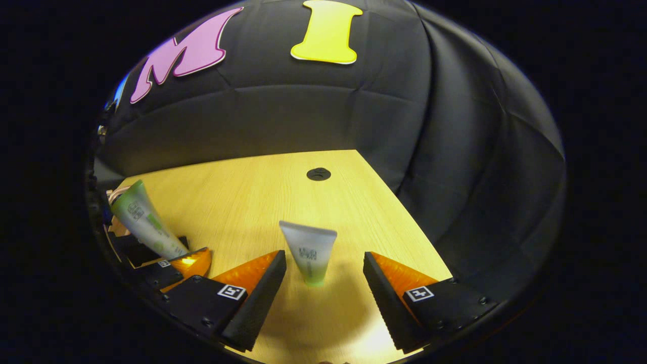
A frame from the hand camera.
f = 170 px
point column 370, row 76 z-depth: 13.3 inches
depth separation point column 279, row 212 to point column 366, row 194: 2.0 inches
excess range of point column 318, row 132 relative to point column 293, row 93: 4.3 inches
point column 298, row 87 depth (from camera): 12.9 inches
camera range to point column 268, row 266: 4.4 inches
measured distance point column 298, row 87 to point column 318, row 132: 6.3 inches
